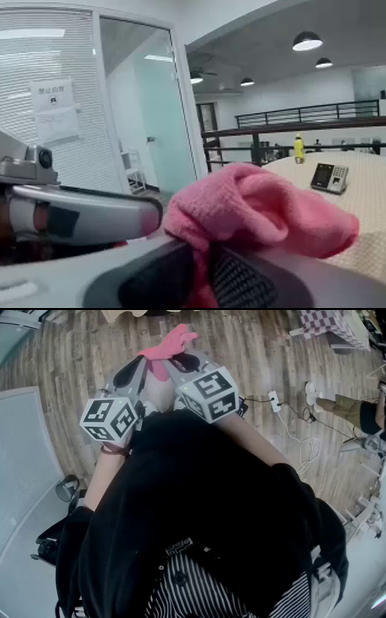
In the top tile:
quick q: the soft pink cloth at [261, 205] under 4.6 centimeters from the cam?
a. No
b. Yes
a. No

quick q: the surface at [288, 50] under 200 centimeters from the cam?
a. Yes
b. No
b. No

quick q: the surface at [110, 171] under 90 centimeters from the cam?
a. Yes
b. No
b. No

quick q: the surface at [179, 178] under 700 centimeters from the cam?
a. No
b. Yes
b. Yes

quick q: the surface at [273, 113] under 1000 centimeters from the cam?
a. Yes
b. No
a. Yes

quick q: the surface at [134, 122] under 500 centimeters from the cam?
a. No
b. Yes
b. Yes

